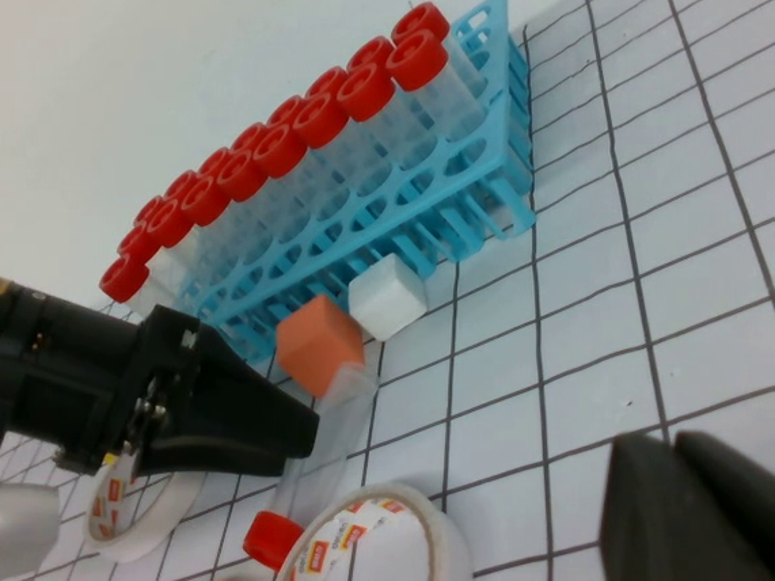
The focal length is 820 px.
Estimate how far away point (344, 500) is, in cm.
35.1
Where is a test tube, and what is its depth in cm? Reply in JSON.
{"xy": [417, 64], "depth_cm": 39.9}
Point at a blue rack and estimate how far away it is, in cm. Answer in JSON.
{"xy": [436, 211], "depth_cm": 41.7}
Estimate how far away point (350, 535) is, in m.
0.339
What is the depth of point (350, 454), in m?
0.393
